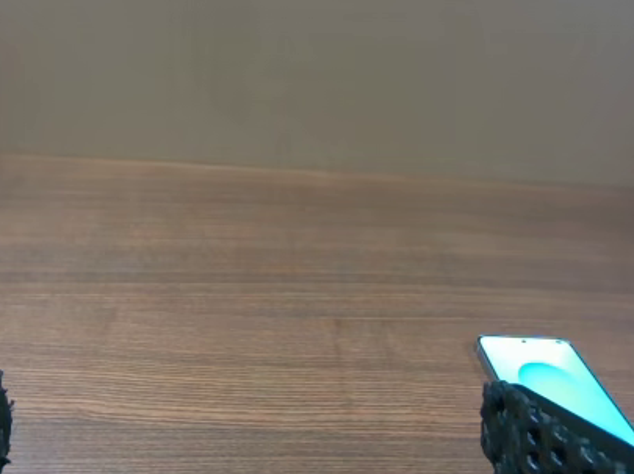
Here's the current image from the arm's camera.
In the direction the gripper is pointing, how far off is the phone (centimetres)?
20.1

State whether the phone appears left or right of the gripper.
right

